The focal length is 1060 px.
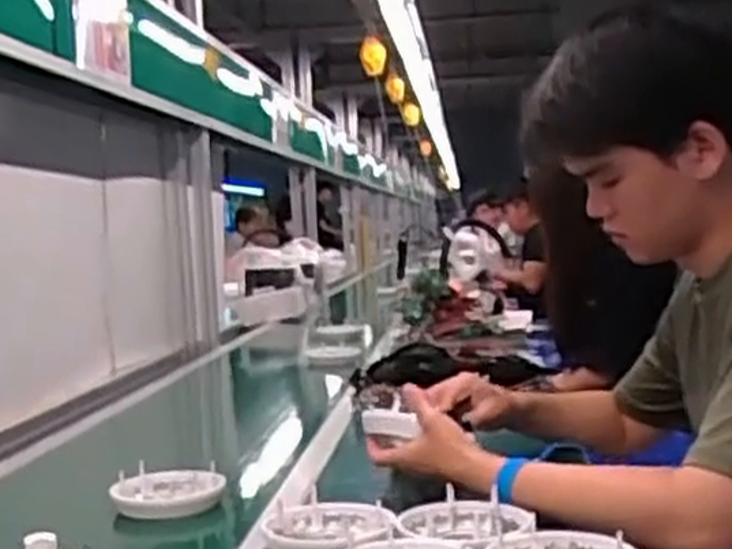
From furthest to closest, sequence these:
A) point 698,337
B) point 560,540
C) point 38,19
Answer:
point 38,19 → point 698,337 → point 560,540

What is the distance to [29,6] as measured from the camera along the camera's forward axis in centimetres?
232.3

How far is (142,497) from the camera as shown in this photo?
120.8cm

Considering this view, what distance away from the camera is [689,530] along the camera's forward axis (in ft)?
3.11

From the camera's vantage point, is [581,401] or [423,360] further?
[423,360]

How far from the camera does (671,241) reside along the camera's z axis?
1129 mm

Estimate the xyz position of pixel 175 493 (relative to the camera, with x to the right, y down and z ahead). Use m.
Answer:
(-0.224, 0.257, 1.239)

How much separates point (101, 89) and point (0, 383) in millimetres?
566

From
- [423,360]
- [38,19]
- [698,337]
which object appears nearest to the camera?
[698,337]

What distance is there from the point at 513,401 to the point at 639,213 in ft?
0.93

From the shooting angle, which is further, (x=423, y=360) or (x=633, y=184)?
(x=423, y=360)

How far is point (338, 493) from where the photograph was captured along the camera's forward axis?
128.2 cm

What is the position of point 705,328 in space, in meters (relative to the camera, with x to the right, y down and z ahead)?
(0.387, 0.062, 1.197)

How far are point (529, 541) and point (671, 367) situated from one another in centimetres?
48.9

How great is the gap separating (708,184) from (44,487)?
967 mm

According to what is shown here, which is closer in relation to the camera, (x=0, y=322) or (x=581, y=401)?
(x=581, y=401)

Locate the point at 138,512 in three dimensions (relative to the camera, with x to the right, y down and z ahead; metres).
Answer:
(-0.252, 0.264, 1.169)

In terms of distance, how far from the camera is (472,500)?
3.516 ft

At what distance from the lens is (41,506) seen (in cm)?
144.5

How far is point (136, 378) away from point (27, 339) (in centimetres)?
43.7

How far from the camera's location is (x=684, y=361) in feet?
4.18

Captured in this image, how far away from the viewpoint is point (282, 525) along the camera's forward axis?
3.407 ft

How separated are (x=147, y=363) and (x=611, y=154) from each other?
157.1 cm
